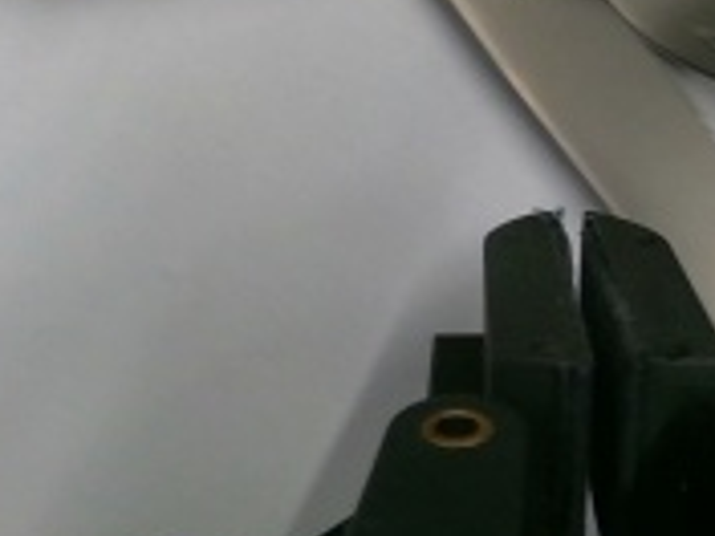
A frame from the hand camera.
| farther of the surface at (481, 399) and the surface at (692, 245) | surface at (692, 245) |
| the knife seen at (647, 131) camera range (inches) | 4.8 |
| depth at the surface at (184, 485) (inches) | 4.6 |
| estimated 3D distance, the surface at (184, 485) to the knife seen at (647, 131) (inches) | 3.1 |
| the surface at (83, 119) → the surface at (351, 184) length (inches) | 1.7 |
